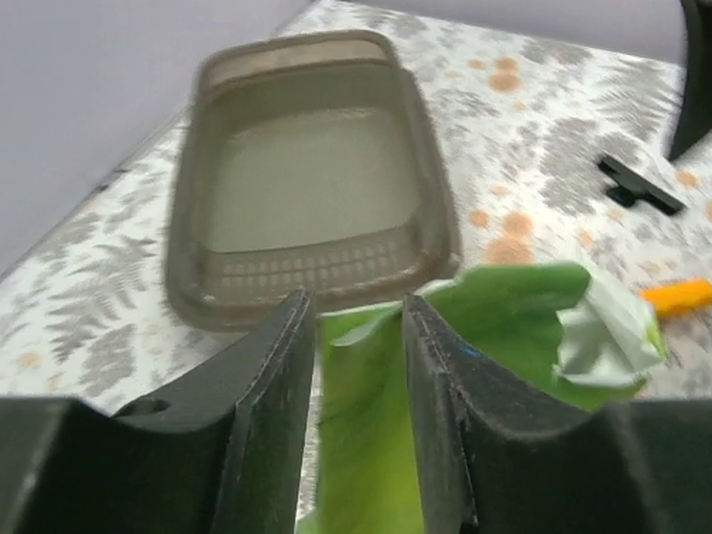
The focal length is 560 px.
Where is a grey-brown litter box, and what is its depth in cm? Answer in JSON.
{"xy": [312, 187], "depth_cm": 62.5}
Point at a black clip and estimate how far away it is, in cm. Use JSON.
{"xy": [630, 190], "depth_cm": 56.3}
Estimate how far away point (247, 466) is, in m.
0.066
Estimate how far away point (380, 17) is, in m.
0.852
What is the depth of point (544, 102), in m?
0.677
